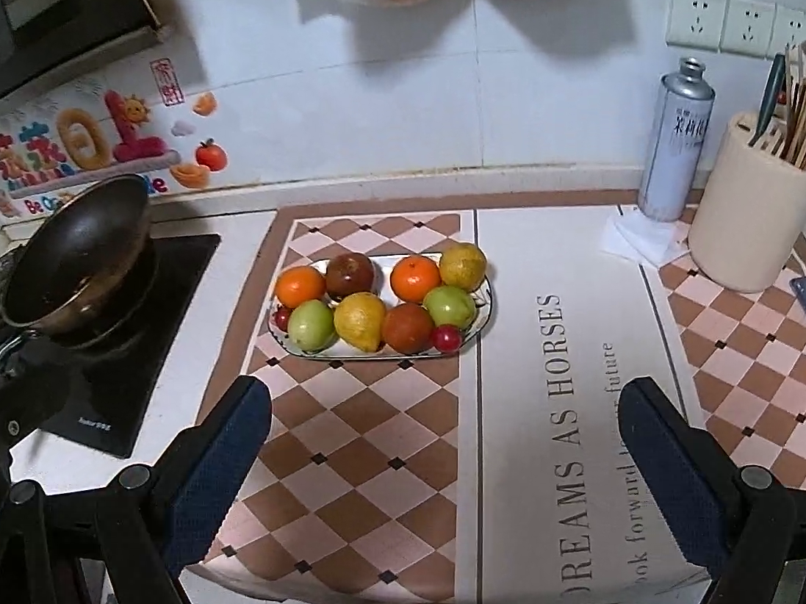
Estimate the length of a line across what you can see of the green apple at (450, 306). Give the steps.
Physical span ≈ 5.9 cm
Opposite edges: (423, 302), (476, 311)
Apparent span = √((476 - 423)² + (311 - 302)²) = 54 px
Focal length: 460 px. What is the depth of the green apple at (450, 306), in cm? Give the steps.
Depth = focal length × physical span / apparent span = 460 × 5.9 / 54 = 50.3 cm
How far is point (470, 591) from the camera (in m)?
0.322
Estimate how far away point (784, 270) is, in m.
0.539
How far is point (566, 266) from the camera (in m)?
0.590
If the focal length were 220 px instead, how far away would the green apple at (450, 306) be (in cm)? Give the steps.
Depth = focal length × physical span / apparent span = 220 × 5.9 / 54 = 24.0 cm
